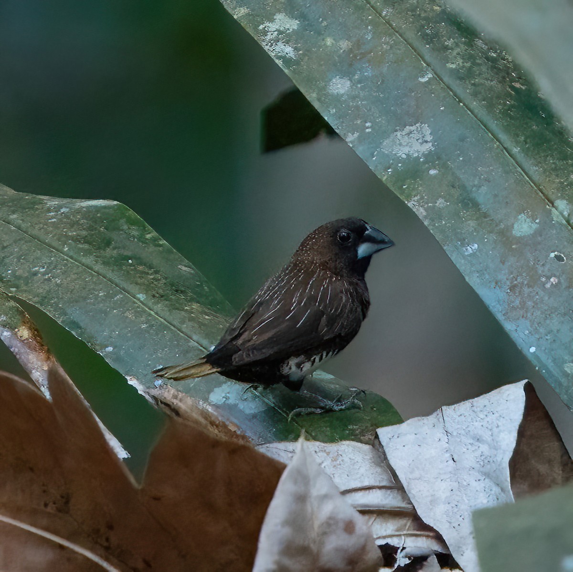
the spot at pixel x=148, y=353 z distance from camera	37.2 cm
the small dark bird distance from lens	36.2 cm
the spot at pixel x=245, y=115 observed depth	48.3 cm
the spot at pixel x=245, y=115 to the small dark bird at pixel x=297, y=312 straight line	15.8 cm
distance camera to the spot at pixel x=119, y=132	48.1 cm
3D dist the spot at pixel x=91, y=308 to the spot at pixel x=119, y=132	13.1 cm
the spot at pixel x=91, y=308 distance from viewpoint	38.3 cm
